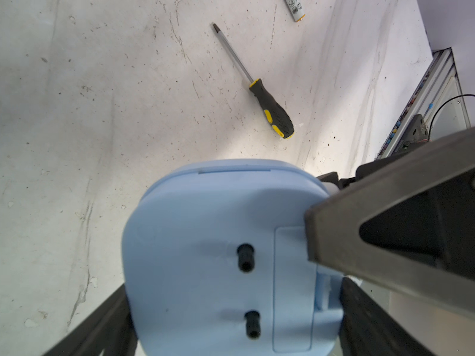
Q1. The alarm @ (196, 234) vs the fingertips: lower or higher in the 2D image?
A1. higher

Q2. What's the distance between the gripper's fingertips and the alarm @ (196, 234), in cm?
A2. 4.3

